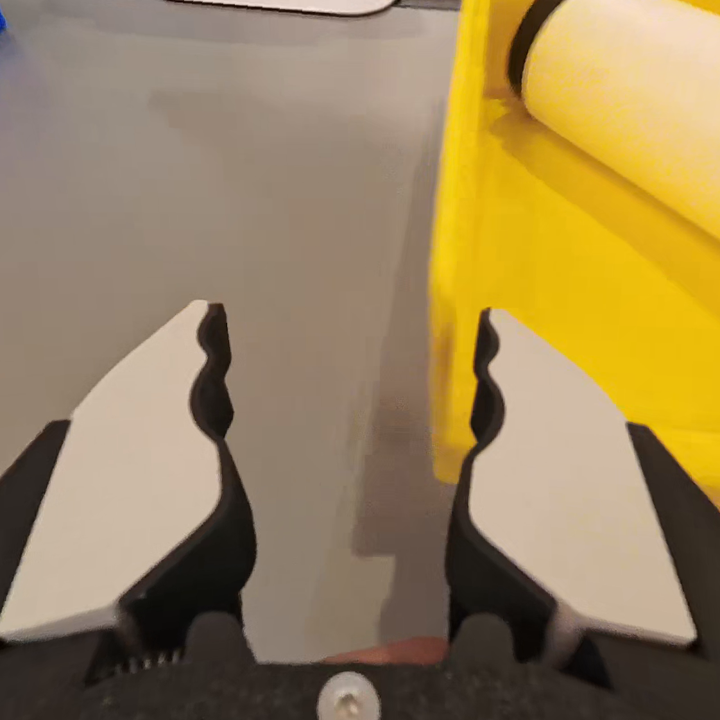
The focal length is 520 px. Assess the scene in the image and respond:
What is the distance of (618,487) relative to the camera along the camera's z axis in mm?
78

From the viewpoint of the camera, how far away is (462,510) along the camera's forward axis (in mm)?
74

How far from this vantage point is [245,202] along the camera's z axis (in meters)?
0.292

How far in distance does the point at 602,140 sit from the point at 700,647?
25.1 cm

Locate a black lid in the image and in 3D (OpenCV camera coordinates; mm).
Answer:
[529,34], at (87, -169, 265)

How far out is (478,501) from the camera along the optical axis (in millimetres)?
76

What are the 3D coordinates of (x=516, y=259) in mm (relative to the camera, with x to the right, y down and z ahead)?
(75, -49, 249)

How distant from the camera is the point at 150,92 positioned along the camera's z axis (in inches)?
14.60

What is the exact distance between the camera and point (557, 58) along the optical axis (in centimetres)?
25.5

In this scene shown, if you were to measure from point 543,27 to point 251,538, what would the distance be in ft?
0.943

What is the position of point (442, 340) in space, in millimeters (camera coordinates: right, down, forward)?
(20, -5, 129)

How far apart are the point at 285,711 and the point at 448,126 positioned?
0.466ft

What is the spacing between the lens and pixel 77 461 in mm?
80

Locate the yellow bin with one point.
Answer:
[465,201]

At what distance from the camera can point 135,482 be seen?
0.251ft
